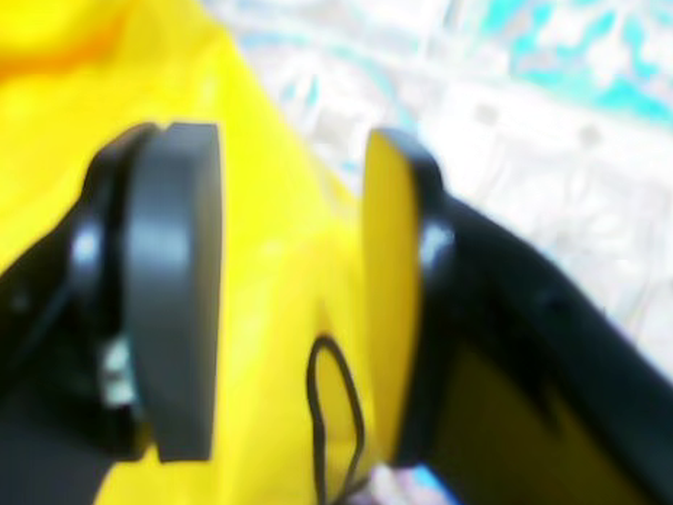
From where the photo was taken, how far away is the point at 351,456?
198 millimetres

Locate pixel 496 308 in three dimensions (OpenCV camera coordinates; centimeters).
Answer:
(1.6, 0.6, 8.3)

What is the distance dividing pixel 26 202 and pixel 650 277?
0.178 m

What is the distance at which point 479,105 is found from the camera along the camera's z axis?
250 mm

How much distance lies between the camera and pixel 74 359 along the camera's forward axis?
0.085 m

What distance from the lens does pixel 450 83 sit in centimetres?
25.1

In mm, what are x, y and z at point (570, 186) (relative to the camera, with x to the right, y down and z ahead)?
(70, -20, 244)

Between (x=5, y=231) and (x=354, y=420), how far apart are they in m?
0.105

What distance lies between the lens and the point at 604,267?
238 mm

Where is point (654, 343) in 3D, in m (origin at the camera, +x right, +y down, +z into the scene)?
(0.089, 0.025, 0.233)

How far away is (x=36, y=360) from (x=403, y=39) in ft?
0.663

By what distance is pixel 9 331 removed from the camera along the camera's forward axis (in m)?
0.076

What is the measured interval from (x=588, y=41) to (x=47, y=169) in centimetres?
17.2

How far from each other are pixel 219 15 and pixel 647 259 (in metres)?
0.151

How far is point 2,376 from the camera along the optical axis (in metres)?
0.071

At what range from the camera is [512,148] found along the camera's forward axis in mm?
246

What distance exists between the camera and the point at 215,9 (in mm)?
253

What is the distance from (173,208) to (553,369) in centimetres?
4.3
